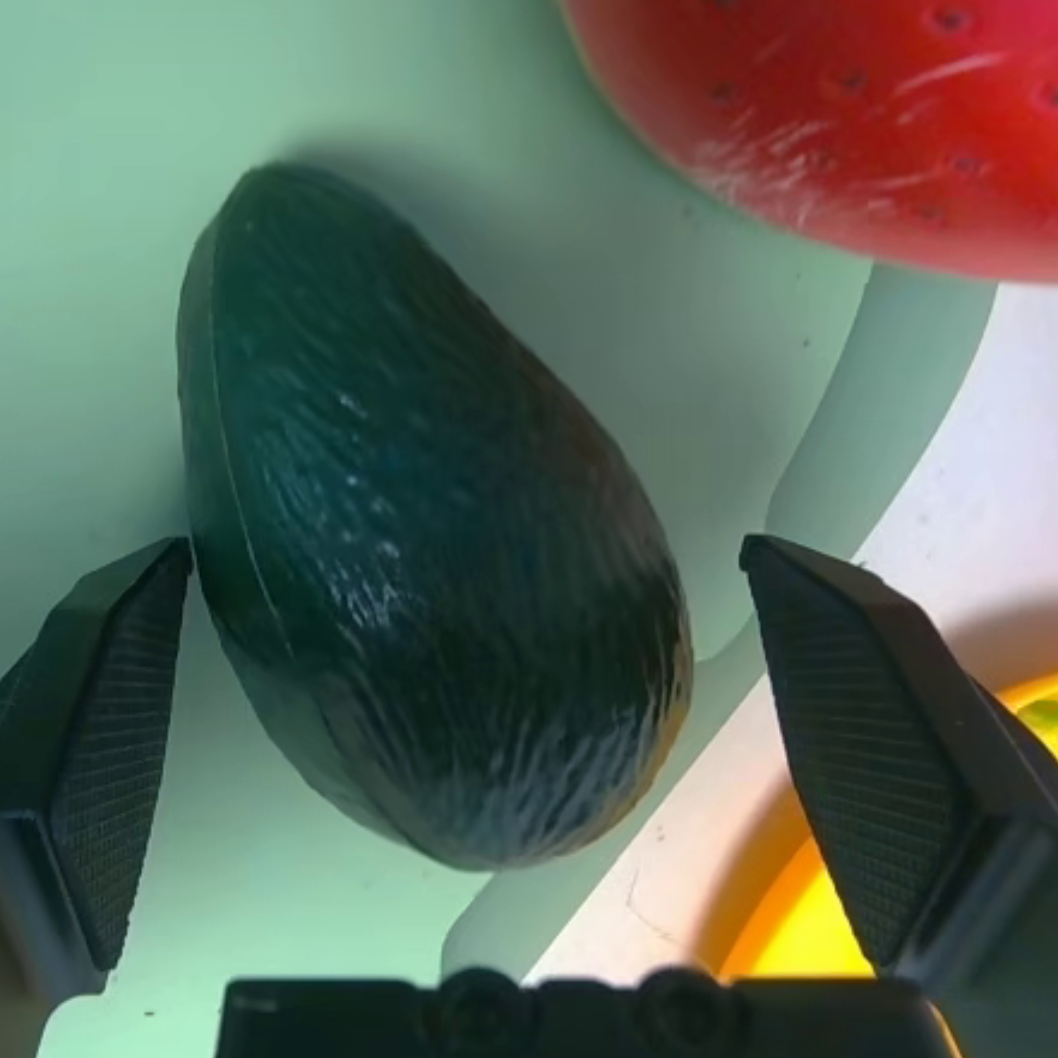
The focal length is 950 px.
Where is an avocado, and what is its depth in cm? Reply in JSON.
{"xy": [442, 584], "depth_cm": 11.2}
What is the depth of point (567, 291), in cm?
15.8
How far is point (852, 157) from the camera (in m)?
0.146
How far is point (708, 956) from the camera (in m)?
0.193
